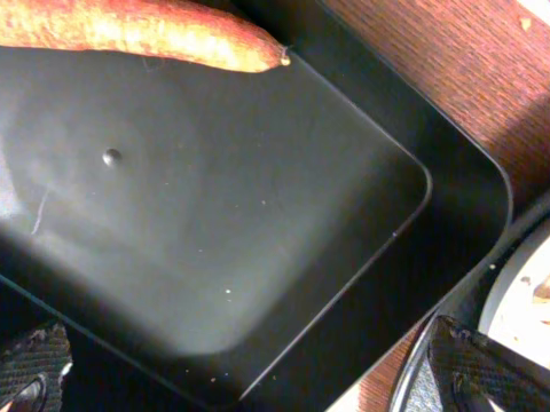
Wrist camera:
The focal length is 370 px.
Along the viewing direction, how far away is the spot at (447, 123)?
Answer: 123mm.
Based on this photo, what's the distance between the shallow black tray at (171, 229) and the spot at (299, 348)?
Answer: 88mm.
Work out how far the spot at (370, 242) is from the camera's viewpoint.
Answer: 182mm.
